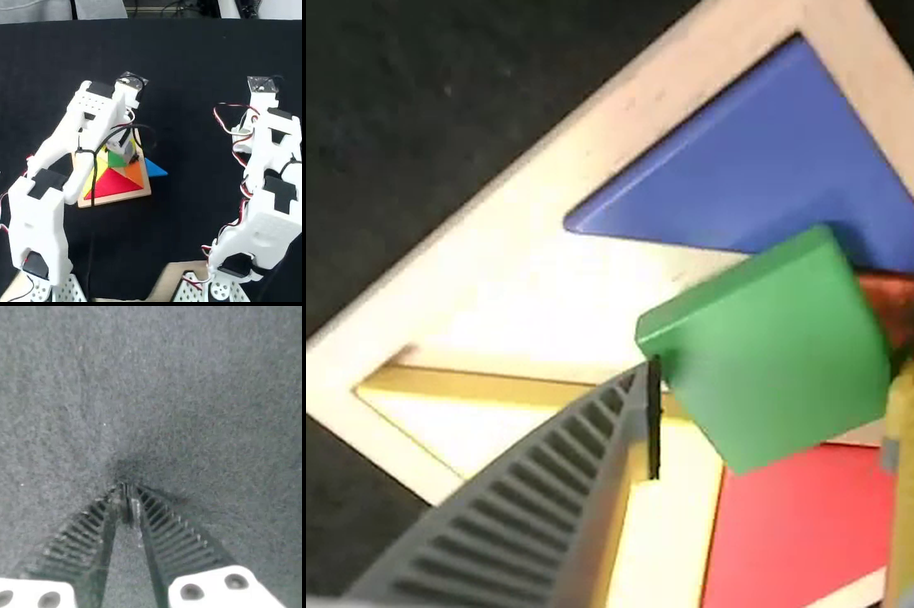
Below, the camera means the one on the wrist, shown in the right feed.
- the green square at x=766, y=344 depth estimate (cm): 11.9
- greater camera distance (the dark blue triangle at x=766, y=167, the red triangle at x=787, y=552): red triangle
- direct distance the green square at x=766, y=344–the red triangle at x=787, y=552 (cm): 5.8
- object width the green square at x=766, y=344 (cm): 3.4
